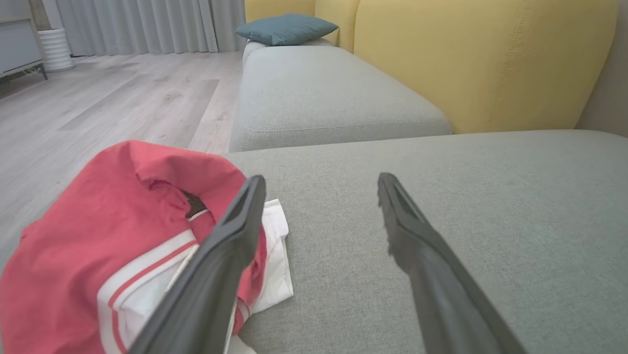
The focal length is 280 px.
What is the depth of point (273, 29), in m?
1.597
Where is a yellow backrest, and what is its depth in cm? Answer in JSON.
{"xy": [491, 39], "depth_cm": 62.8}
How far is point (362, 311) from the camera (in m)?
0.224
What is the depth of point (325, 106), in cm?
70.2
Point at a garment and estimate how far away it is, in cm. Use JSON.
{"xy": [96, 258], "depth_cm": 17.4}
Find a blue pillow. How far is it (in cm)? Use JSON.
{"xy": [292, 28], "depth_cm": 161.9}
